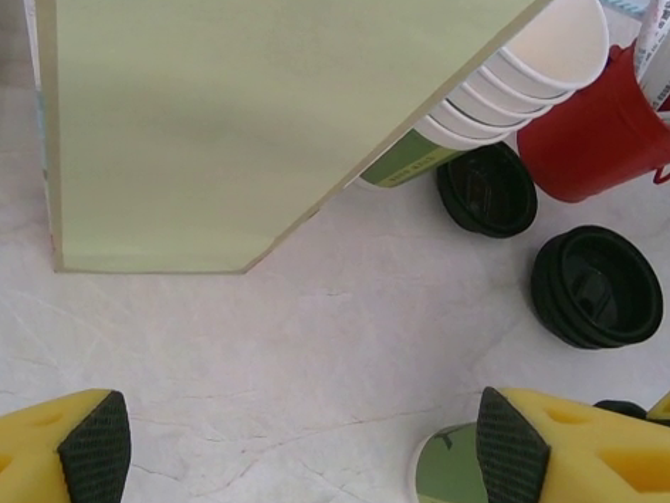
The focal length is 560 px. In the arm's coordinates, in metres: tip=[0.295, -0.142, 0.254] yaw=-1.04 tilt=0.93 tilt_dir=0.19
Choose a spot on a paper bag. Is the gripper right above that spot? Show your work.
Paper bag: at (280, 50)
Going straight down, the gripper lands at: (119, 439)
Gap right in the image ≈ 0.000 m
Gap up in the image ≈ 0.086 m
Image right, in the arm's axes = (cos(yaw), sin(yaw)) = (cos(-1.04), sin(-1.04)) = (0.506, -0.862)
Image up, in the arm's axes = (-sin(yaw), cos(yaw)) = (0.862, 0.506)
Move = gap right × image right + gap up × image up = 0.000 × (0.506, -0.862) + 0.086 × (0.862, 0.506) = (0.074, 0.044) m
Target = tip + move = (0.295, -0.142) + (0.074, 0.044) = (0.369, -0.098) m
Distance to move = √(0.074² + 0.044²) = 0.086 m
Lined up (within 0.02 m)? 0.086 ≥ 0.02, so no
